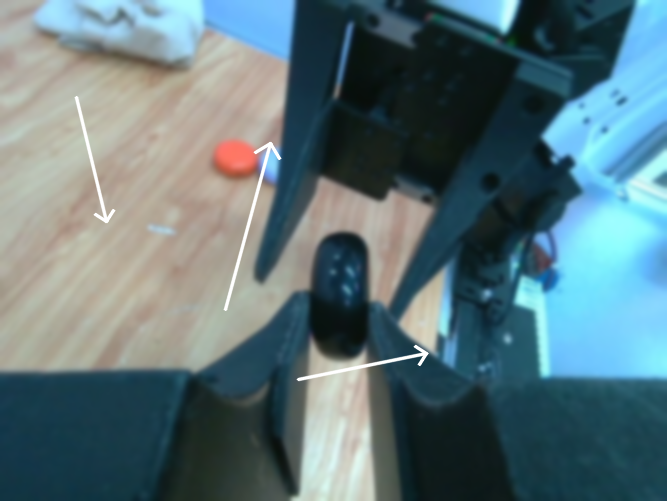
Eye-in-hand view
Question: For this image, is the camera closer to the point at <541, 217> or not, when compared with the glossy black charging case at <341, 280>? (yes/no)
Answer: no

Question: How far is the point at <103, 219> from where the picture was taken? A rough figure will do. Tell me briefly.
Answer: 383 millimeters or so.

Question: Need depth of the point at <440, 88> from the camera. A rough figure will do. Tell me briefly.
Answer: Maybe 165 millimeters.

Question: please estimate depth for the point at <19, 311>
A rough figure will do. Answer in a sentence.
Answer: The point at <19, 311> sits about 315 millimeters away.

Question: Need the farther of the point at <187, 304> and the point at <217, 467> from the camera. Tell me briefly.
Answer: Farther: the point at <187, 304>

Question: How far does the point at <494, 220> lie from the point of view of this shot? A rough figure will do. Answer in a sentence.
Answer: Its depth is about 451 millimeters.

